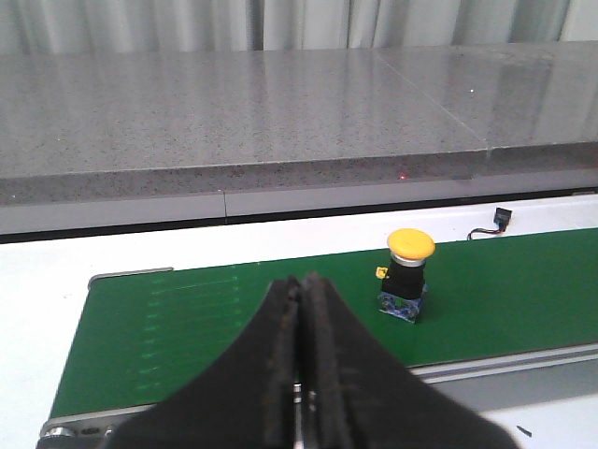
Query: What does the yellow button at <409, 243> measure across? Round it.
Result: 4 cm.
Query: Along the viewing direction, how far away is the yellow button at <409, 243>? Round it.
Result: 37 cm.
